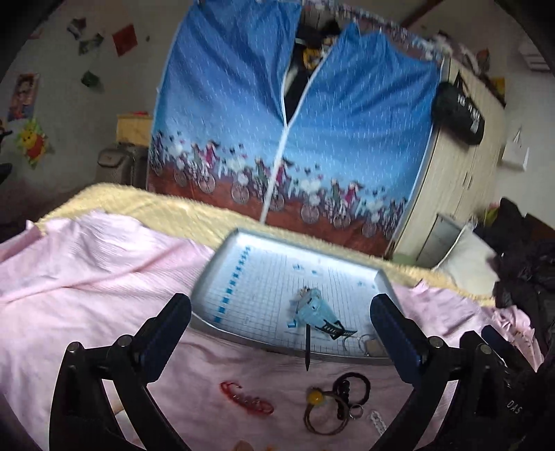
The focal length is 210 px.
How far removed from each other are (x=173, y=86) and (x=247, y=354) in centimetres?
123.7

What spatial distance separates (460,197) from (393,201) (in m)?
0.566

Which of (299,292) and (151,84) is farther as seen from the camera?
(151,84)

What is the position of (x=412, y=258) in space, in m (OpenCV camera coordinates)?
(0.893, 0.165, 1.209)

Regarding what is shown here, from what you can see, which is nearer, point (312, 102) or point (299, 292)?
point (299, 292)

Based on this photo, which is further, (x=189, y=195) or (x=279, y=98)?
(x=189, y=195)

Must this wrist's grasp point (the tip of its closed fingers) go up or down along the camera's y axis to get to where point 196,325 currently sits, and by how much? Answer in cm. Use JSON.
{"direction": "down", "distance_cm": 8.0}

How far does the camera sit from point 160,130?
3.091 feet

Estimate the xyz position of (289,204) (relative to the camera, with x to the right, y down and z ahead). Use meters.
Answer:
(0.054, -0.144, 1.054)

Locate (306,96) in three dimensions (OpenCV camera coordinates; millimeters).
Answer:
(135, -659, 865)

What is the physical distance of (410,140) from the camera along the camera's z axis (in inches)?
34.15

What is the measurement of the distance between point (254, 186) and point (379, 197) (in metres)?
0.647

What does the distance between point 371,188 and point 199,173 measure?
2.897 feet

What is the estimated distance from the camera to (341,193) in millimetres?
1005

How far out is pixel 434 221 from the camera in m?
1.093

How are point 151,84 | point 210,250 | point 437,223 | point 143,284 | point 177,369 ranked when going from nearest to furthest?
point 177,369, point 143,284, point 210,250, point 437,223, point 151,84

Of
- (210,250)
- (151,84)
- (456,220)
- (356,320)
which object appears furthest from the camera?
(151,84)

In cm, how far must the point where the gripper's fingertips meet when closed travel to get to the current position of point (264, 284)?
23.1

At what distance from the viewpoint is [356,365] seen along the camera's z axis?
0.247m

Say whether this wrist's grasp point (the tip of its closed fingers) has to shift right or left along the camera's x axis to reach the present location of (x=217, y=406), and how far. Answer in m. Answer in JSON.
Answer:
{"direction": "left", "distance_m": 0.063}

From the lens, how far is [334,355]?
234mm

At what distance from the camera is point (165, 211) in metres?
0.433

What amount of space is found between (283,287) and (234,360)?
0.167 metres

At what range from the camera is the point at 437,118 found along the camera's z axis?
0.781 meters

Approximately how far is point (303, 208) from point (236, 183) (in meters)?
0.363

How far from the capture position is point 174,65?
0.786 m

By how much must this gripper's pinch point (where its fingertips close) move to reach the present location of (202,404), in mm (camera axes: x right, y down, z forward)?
(-79, 142, 26)
